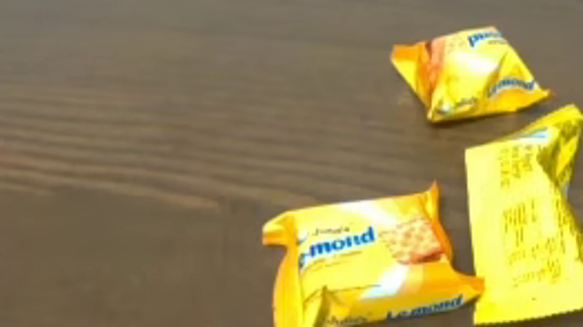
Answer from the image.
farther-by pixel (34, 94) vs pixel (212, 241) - 9.3 cm
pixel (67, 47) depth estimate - 45.3 cm
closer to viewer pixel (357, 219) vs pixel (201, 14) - pixel (357, 219)
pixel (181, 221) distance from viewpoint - 33.7 cm
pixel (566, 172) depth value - 31.1 cm
